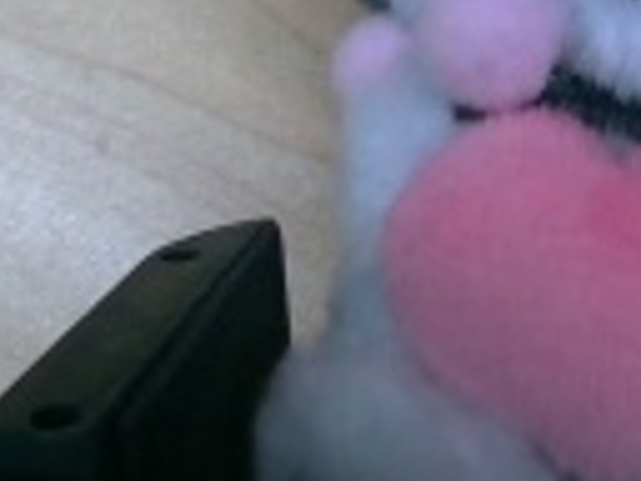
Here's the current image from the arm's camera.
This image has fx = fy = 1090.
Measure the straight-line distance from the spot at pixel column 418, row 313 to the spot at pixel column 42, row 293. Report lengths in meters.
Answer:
They're about 0.068 m apart.
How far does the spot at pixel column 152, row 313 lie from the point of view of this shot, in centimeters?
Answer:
That's 8.3 cm.
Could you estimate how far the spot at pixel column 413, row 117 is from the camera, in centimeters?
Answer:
I'd say 6.8 cm.
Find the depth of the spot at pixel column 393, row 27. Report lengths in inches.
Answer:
Its depth is about 3.0 in.
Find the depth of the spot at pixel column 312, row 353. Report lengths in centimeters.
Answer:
6.9 cm, roughly.
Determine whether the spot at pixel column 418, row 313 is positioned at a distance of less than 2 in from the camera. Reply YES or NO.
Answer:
NO
